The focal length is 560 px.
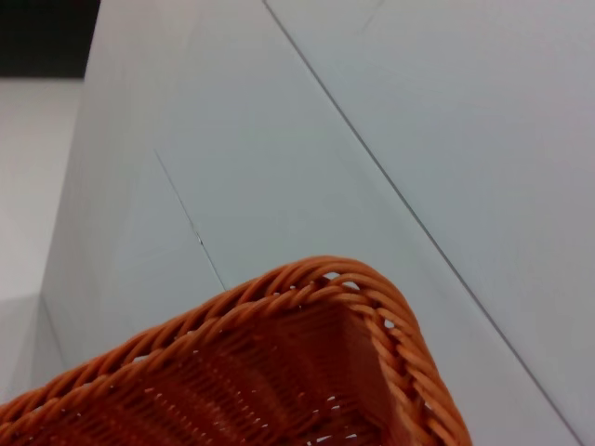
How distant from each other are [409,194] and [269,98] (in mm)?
237

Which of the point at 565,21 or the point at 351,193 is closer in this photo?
the point at 565,21

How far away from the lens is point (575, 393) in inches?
16.10

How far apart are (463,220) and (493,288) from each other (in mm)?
60

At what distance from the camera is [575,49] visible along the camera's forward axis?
39.7 cm

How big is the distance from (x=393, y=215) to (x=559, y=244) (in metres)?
0.153

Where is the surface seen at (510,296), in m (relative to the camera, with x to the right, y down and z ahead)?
(0.162, 0.057, 0.443)

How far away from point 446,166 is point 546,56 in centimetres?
11.3

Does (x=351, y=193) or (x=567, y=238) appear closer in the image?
(x=567, y=238)

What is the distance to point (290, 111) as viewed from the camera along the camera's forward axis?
632 mm

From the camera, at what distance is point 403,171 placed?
0.513 metres

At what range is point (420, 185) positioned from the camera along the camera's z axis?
500mm

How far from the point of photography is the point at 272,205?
0.660 meters

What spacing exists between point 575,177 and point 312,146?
0.911 feet

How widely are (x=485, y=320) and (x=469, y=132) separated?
6.04 inches

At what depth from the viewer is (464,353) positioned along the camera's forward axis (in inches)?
18.74

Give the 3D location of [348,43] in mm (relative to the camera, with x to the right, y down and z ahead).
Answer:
(44, -180, 562)

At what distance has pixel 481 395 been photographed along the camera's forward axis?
1.529 feet

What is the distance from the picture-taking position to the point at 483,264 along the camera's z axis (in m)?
0.458

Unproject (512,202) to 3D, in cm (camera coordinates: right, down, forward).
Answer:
(16.1, -1.7, 43.7)
